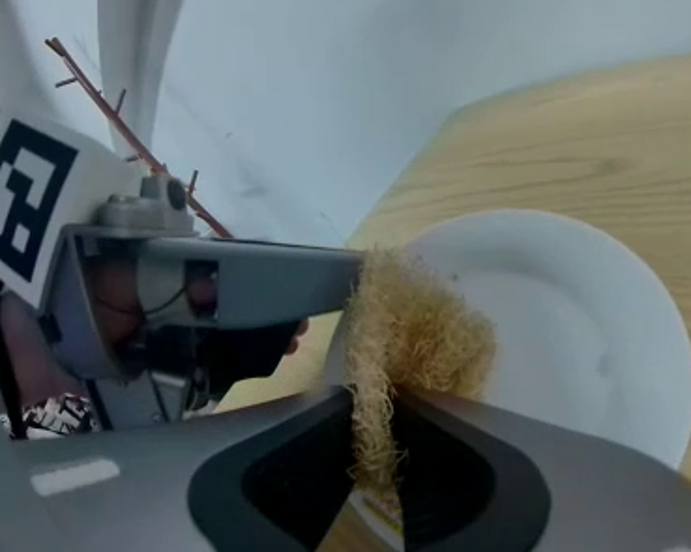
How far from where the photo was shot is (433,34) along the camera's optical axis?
1.010ft

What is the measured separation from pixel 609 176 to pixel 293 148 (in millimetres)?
718

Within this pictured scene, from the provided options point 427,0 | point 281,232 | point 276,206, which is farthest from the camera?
point 281,232

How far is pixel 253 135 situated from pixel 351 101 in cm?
39.2

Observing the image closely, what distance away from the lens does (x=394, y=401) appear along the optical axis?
0.320 feet

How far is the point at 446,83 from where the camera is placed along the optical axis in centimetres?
36.1

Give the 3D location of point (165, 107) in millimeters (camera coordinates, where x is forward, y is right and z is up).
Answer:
(900, -712, 629)

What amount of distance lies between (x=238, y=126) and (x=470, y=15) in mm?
705

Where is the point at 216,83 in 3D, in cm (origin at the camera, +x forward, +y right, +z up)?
(65.4, -37.2, 52.2)

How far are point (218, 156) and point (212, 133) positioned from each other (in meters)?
0.112

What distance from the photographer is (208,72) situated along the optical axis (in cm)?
63.2

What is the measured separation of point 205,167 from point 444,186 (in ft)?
3.873

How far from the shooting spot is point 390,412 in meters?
0.098

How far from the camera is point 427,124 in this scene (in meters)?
0.443

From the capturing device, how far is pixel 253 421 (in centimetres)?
7.8

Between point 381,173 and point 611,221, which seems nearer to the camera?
point 611,221

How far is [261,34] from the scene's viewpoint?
18.09 inches

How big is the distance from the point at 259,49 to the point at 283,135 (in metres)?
0.228

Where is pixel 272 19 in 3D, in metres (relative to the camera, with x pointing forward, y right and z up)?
(0.417, -0.155, 0.487)

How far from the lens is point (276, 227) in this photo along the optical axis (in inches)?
47.85

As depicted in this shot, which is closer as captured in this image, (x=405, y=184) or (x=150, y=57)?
(x=405, y=184)

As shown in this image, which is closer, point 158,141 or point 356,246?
point 356,246

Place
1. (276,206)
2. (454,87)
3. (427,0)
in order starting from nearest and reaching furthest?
(427,0) < (454,87) < (276,206)
